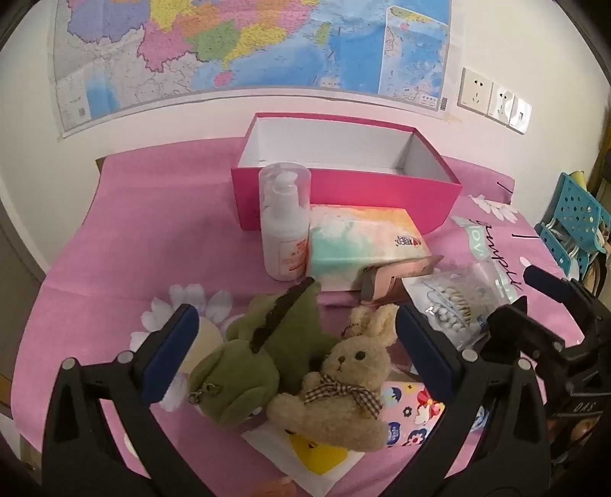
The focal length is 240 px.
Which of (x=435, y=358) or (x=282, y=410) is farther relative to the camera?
(x=282, y=410)

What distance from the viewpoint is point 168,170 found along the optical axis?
1.288 feet

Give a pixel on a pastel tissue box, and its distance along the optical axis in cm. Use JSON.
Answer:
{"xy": [358, 245], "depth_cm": 20.7}

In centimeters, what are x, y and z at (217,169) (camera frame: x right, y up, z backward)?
(-14.3, 13.0, -39.9)

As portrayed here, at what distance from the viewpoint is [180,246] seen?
0.27 m

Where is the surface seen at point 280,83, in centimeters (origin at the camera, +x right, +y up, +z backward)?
(-2.8, 26.7, -33.7)

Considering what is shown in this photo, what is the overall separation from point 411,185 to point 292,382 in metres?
0.23

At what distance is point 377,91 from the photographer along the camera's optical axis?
339 mm

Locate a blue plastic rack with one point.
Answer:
(573, 221)

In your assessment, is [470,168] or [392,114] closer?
[392,114]

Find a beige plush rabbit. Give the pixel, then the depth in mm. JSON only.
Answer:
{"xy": [343, 386], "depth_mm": 124}

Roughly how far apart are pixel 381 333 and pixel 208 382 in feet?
0.39

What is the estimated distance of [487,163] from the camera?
406 mm

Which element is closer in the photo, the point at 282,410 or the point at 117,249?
the point at 282,410

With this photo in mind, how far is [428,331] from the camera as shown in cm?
7.7

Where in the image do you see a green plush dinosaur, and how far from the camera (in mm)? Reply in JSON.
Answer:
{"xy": [264, 356], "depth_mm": 138}

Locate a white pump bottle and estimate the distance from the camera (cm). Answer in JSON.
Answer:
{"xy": [284, 226], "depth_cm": 19.7}

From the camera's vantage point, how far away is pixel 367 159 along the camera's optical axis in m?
0.40

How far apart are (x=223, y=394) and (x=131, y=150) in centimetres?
51.1

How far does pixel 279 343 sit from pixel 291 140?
0.33 metres

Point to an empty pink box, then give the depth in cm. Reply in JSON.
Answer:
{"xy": [343, 190], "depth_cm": 24.8}

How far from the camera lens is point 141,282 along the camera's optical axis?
224 millimetres

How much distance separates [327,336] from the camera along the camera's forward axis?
17.0cm
